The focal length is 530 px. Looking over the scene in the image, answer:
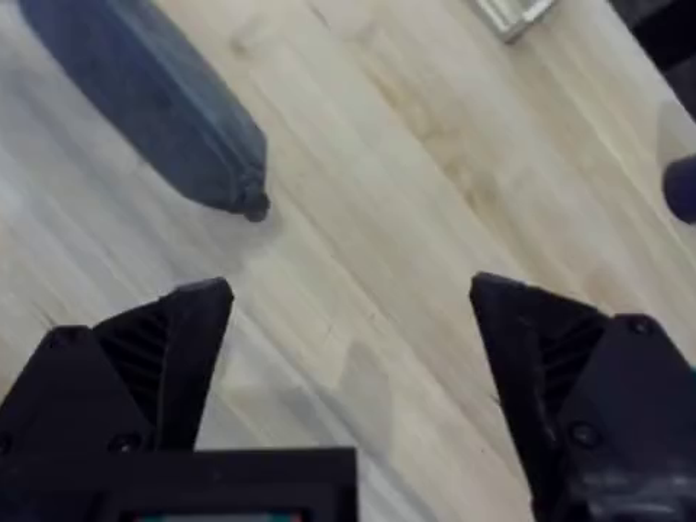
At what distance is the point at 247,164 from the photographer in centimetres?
37.9

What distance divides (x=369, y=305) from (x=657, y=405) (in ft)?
1.153

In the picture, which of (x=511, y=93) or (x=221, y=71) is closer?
(x=221, y=71)

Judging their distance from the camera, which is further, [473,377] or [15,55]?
[473,377]

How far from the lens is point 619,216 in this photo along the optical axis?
1.863 ft

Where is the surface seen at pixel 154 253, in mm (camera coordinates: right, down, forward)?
(-150, -6, 412)

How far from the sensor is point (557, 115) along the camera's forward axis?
1.836 ft

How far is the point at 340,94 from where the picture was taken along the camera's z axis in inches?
18.94

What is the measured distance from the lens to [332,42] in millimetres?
486

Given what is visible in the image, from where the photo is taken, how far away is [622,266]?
0.560 meters

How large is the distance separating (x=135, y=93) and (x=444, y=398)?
1.148 ft

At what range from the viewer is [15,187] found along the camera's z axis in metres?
0.387

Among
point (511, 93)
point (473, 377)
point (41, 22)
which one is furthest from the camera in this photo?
point (511, 93)

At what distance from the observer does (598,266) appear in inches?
21.63

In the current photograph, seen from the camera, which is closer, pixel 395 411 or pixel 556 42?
pixel 395 411

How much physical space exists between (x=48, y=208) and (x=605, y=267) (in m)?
0.518

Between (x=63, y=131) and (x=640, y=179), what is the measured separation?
570 mm

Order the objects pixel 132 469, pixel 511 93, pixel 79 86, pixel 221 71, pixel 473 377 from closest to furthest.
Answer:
pixel 132 469 → pixel 79 86 → pixel 221 71 → pixel 473 377 → pixel 511 93

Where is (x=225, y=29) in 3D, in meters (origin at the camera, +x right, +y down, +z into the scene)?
(-0.106, -0.200, 0.454)

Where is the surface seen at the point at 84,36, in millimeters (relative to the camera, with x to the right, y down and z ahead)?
(-178, -152, 356)

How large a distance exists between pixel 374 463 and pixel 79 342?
35.5 centimetres

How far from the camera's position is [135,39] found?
33.9 centimetres

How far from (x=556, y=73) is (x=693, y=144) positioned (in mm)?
202
